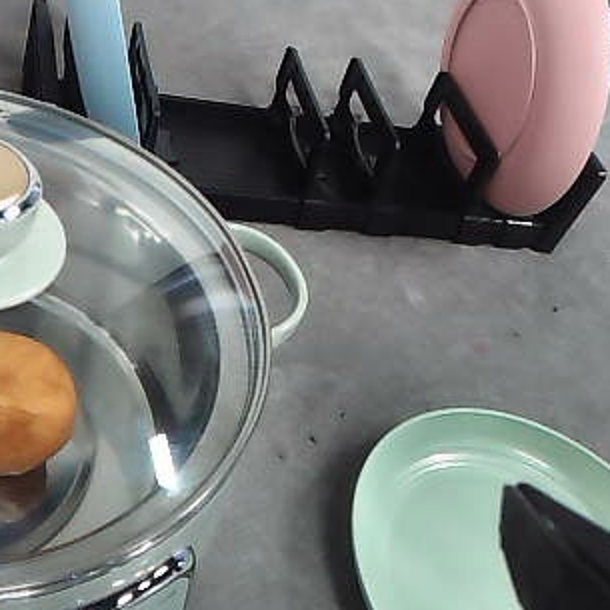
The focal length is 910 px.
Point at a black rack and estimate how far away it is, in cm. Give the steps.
Location: (289, 165)
Endpoints: (348, 229), (372, 85)
Size in pixels = sqrt((372 - 348)^2 + (229 - 85)^2) = 146 px
True size ≈ 10.6 cm
Depth = focal length * true size / size in pixels = 910 * 10.6 / 146 = 66.1 cm
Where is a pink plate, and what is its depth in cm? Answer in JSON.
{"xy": [529, 37], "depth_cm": 58.6}
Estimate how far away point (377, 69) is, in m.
0.838
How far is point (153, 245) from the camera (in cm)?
41.6
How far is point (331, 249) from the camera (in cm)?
64.0
